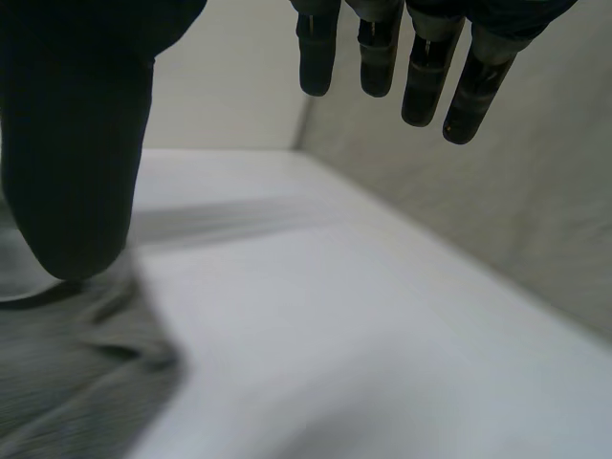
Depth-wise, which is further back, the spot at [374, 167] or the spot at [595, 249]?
spot at [374, 167]
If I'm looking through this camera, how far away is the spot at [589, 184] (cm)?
58
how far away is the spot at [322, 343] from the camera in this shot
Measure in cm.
42
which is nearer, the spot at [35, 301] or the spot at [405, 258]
spot at [35, 301]
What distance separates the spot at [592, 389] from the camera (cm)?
49
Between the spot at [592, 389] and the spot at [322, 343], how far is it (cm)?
37
